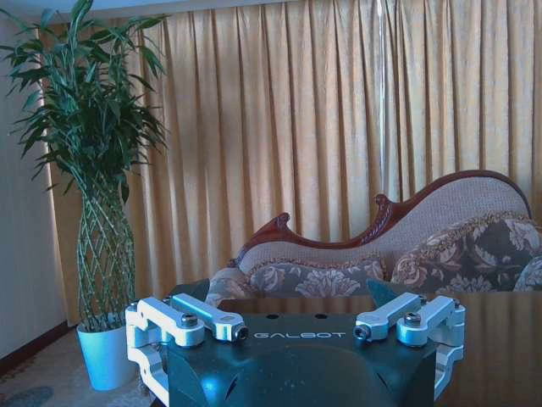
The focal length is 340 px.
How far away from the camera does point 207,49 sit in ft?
7.981

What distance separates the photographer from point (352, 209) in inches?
96.25

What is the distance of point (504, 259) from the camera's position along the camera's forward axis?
1559 mm

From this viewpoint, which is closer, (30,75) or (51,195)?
(30,75)

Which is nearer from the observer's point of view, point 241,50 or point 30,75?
point 30,75

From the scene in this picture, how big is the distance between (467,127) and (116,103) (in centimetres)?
228.7

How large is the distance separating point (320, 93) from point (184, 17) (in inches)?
45.17

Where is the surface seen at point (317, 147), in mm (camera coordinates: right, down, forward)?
(324, -435, 2422)

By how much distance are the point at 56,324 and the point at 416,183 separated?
2.917 m

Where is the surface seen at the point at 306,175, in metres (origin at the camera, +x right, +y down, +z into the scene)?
(0.252, -0.233, 2.438)

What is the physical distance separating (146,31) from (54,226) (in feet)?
5.356

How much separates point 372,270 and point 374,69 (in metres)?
1.477

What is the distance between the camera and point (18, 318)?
7.272 ft

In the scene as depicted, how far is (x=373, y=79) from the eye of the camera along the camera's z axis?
235.6cm

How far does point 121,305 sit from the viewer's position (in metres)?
1.869

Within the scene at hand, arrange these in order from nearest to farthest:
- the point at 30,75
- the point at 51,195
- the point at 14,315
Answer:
the point at 30,75, the point at 14,315, the point at 51,195

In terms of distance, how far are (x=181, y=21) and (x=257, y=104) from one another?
82.4 cm

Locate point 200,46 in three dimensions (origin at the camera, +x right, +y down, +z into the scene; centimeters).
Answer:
(-52.9, -118.6, 243.4)

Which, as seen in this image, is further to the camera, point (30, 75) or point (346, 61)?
point (346, 61)

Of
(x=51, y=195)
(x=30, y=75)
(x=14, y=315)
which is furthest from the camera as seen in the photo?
(x=51, y=195)

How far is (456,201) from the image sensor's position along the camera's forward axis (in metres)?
1.812

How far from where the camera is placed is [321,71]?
238.9 cm

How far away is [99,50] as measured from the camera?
187.9 cm
